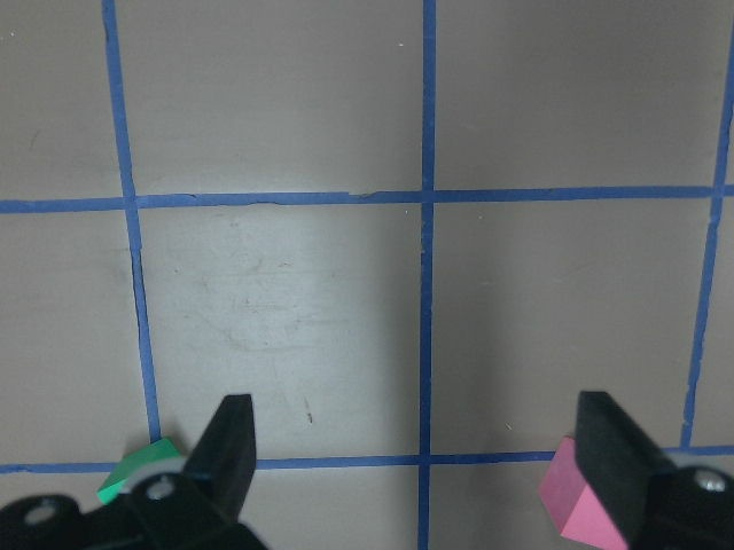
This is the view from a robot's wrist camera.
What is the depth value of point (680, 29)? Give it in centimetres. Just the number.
40.8

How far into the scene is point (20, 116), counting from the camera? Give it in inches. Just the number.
16.1

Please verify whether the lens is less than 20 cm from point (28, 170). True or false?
False

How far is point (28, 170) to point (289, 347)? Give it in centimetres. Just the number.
24.9

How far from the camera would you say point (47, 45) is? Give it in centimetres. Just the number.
39.8

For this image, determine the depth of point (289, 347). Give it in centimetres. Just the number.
45.8

